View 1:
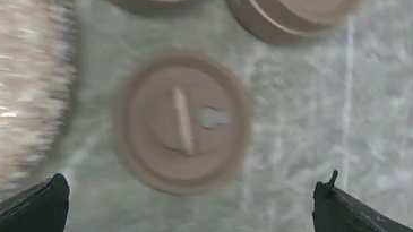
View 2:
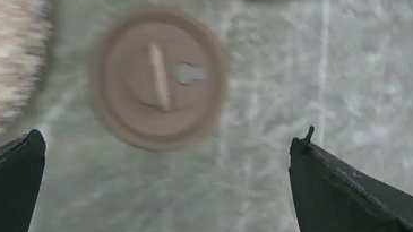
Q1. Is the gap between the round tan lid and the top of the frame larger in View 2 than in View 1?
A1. No

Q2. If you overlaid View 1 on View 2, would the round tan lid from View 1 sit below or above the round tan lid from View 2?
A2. Below

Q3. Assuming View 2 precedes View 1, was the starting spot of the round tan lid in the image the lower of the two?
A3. No

